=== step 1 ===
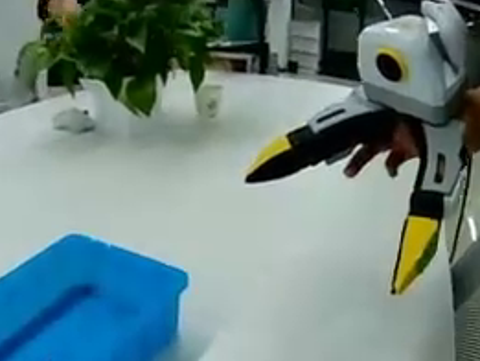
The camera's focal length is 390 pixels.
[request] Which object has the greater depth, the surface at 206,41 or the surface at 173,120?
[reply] The surface at 173,120
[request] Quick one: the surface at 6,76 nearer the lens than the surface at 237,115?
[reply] No
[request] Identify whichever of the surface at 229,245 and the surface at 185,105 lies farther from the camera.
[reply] The surface at 185,105
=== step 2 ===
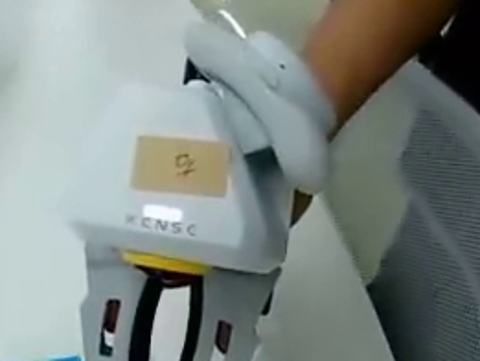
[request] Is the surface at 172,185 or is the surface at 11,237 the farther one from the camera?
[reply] The surface at 11,237
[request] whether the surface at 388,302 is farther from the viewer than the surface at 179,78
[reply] No
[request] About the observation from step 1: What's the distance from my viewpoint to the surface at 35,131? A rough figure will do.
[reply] Roughly 82 cm
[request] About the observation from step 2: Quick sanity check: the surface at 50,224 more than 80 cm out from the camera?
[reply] No
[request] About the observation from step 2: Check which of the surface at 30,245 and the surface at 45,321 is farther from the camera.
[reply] The surface at 30,245
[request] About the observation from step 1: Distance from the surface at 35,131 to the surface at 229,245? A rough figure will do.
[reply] Roughly 65 cm
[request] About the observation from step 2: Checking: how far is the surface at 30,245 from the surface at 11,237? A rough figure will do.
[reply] Roughly 3 cm
